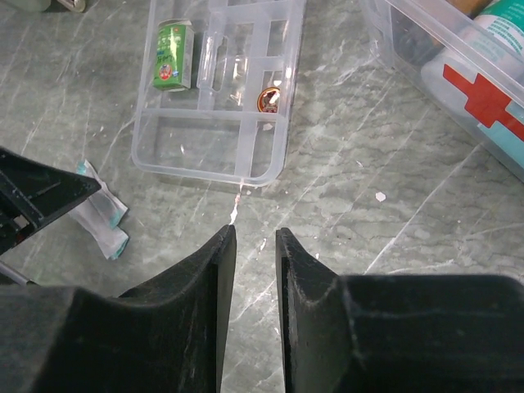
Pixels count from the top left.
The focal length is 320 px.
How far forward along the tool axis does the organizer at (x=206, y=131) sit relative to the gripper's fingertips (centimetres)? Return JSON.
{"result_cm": 16.0}

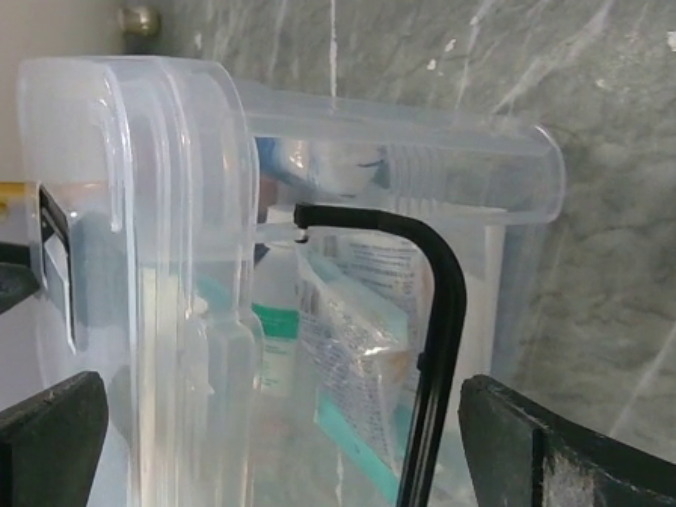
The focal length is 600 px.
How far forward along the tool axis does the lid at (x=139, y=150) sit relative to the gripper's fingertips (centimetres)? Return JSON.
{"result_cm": 2.0}

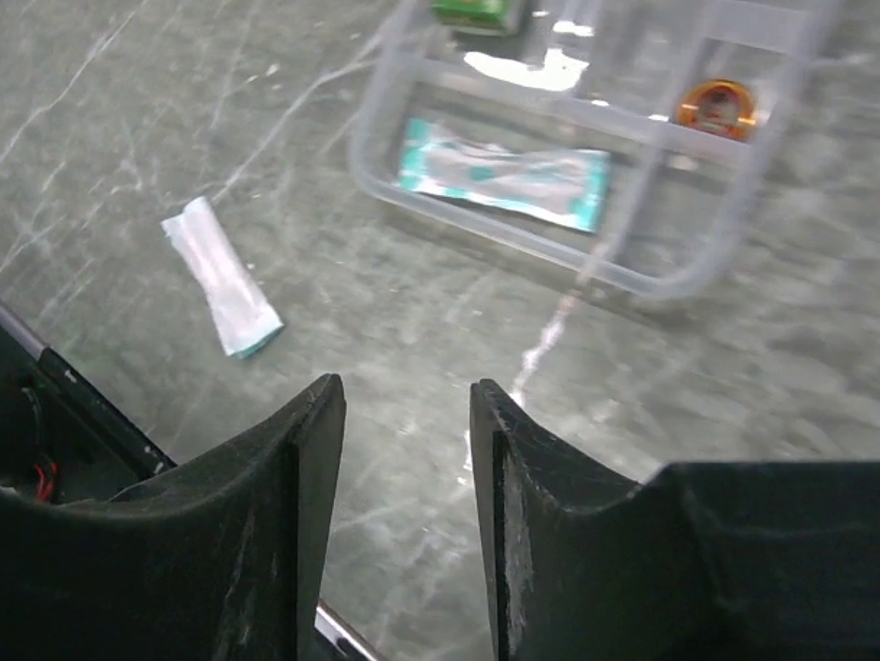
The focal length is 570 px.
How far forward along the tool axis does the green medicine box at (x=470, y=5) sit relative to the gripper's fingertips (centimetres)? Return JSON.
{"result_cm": 16.7}

